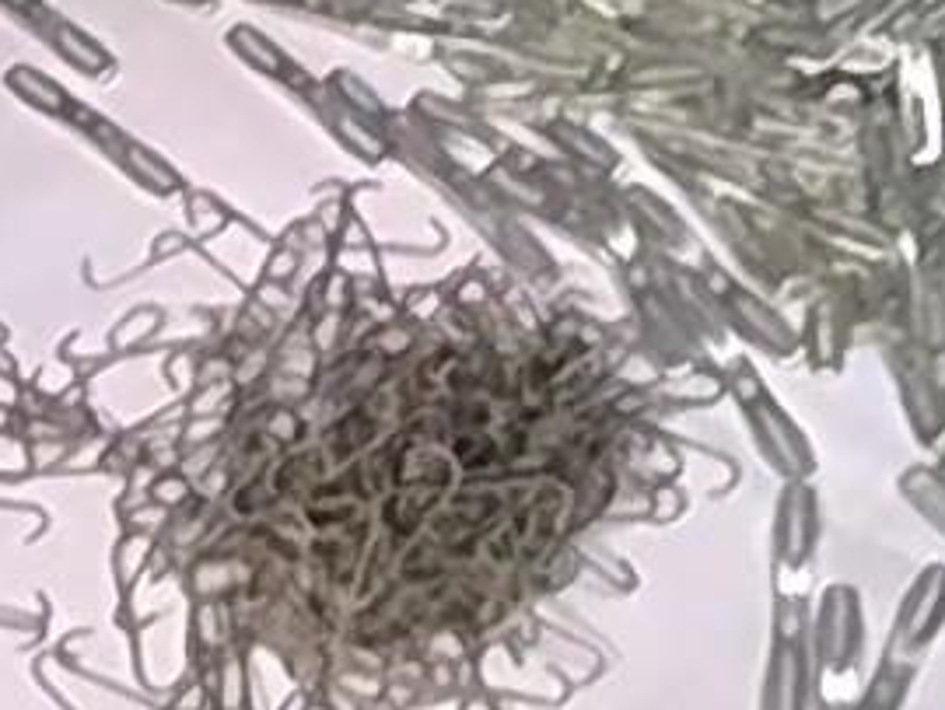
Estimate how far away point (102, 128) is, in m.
0.63
